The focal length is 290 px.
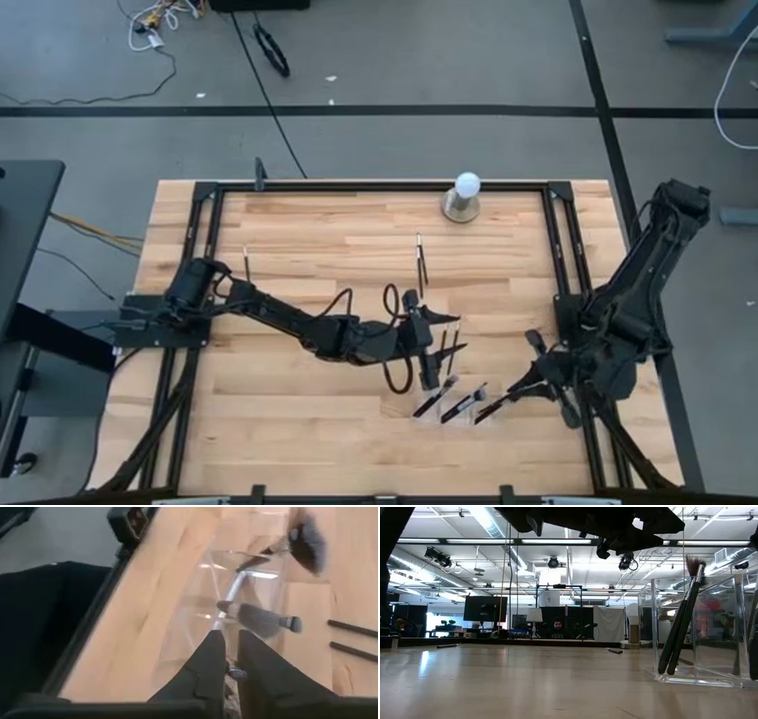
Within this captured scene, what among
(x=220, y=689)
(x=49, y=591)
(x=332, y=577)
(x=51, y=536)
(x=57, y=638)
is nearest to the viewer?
(x=220, y=689)

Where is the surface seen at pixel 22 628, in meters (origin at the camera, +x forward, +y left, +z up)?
(0.514, 0.289, -0.026)

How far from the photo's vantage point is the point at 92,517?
79.92 inches

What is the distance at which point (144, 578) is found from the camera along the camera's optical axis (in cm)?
35.6

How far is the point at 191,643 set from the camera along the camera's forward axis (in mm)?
286

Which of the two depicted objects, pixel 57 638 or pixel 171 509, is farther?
pixel 57 638

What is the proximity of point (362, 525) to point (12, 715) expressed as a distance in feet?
1.294

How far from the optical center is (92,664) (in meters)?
0.297

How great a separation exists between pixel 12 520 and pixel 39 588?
2.023 metres

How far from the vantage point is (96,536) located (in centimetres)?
188.3

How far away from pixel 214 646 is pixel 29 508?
8.744ft

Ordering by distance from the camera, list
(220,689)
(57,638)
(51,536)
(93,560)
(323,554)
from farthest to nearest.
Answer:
(51,536), (93,560), (57,638), (323,554), (220,689)

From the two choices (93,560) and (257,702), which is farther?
(93,560)

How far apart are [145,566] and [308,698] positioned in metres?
0.327

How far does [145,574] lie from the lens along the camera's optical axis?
35.9cm

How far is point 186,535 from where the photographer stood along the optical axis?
39.0 cm

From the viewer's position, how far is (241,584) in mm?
316

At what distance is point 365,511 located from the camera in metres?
0.344

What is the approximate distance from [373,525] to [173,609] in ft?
0.844

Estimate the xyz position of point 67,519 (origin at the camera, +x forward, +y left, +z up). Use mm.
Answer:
(2093, 885, 690)

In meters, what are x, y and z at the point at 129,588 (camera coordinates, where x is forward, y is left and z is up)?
(0.350, 0.071, 0.030)

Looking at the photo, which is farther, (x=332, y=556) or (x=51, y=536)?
(x=51, y=536)

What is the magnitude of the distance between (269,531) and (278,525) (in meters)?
0.015
